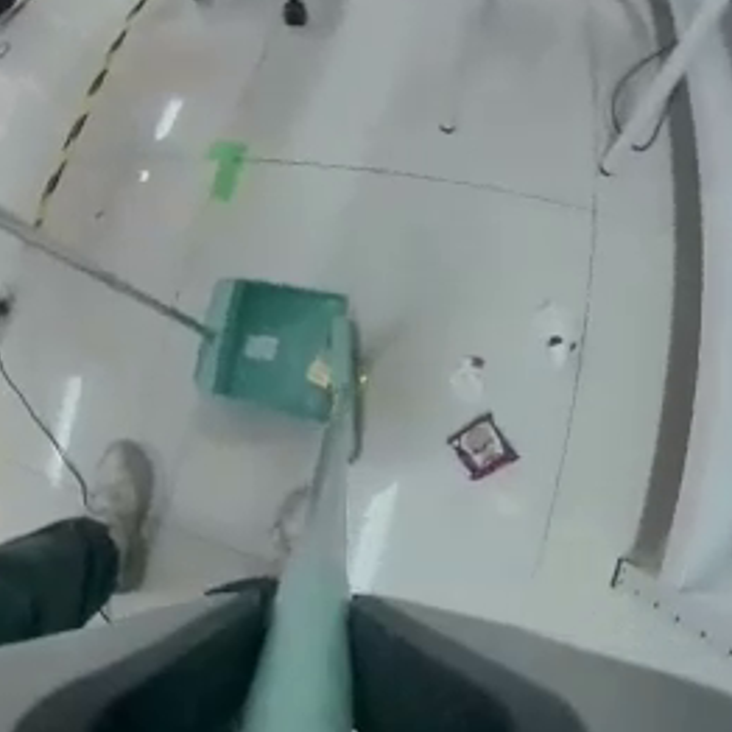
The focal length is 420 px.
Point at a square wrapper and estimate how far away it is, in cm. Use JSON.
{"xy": [479, 442], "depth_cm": 70.3}
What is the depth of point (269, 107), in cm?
89.3
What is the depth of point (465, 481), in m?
0.72
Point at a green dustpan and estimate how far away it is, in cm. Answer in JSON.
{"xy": [272, 347], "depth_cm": 81.4}
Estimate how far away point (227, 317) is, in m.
0.75
